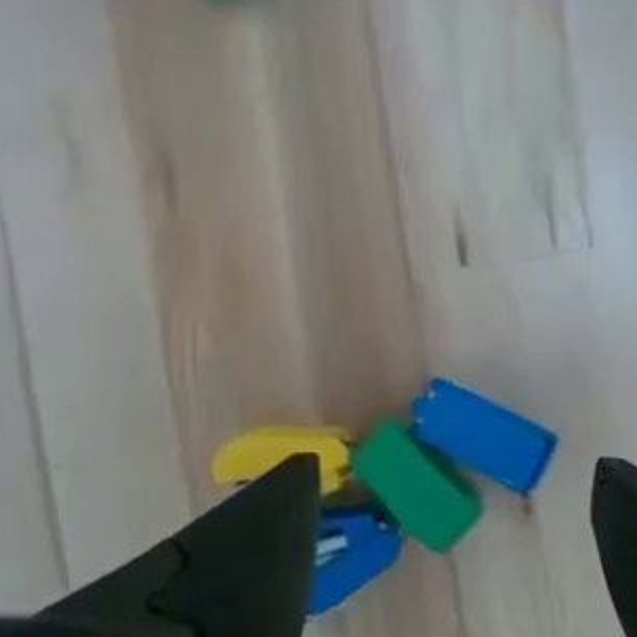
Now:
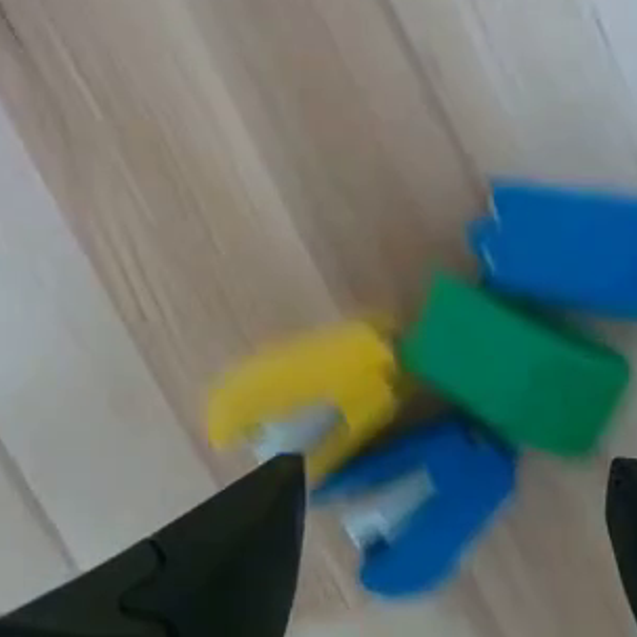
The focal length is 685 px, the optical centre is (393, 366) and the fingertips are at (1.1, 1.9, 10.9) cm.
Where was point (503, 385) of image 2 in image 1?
[406, 495]
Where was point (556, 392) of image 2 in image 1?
[436, 508]
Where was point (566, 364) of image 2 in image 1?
[446, 493]
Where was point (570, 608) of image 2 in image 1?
out of view
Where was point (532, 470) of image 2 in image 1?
[409, 554]
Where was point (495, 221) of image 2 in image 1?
[429, 398]
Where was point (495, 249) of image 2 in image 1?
[424, 414]
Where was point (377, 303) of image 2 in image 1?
[341, 425]
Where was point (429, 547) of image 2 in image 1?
[329, 591]
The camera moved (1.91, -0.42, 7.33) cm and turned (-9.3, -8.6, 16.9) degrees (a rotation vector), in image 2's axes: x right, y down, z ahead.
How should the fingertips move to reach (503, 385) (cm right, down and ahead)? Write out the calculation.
Match in image 1: (406, 495)
Lens distortion: small
Without the rotation = (406, 495) rotated by (9.3, 8.6, -16.9) degrees = (529, 360)
Shift in x = 529 − 503 = 26 px
Pixels from centre = 529 − 393 = 136 px
Depth = (focal length × move right − pixels from centre × move ahead) ÷ shift = (685 × 1.91 − 136 × 7.33) ÷ 26 = (1308.35 − 996.88) ÷ 26 = 311.47 ÷ 26 = 12.0 cm
Right of the camera = (x − centre x) × depth ÷ focal length = (503 − 393) × 12.0 ÷ 685 = 1.9 cm
Down from the camera = (y − centre y) × depth ÷ focal length = (385 − 366) × 12.0 ÷ 685 = 0.3 cm
From the fingertips = (right, down, depth) − fingertips = (1.9, 0.3, 12.0) − (1.1, 1.9, 10.9) = (0.8, -1.6, 1.1) cm
Between the fingers? no
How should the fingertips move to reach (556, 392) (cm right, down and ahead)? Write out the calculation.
Match in image 1: (436, 508)
Lens distortion: small, but there's too little parallax to triangulate reliably
Depth ≈ 10.7 cm
Right of the camera = (x − centre x) × depth ÷ focal length = (556 − 393) × 10.7 ÷ 685 = 2.5 cm
Down from the camera = (y − centre y) × depth ÷ focal length = (392 − 366) × 10.7 ÷ 685 = 0.4 cm
From the fingertips = (right, down, depth) − fingertips = (2.5, 0.4, 10.7) − (1.1, 1.9, 10.9) = (1.4, -1.5, -0.2) cm
Between the fingers? maybe
